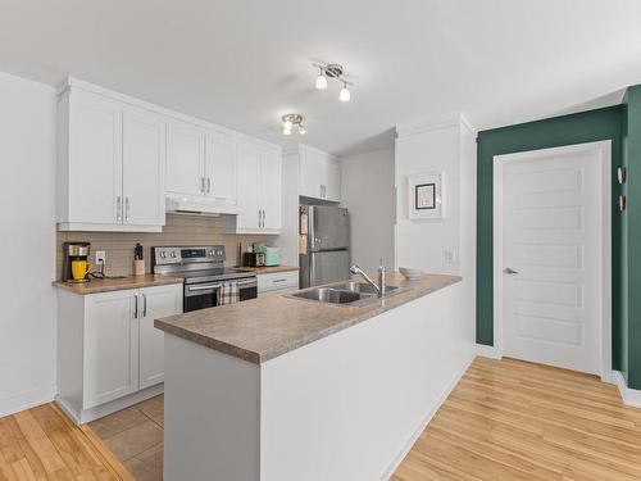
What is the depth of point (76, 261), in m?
2.617
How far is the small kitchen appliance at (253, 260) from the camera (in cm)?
416.6
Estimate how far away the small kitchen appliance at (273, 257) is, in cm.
425.0
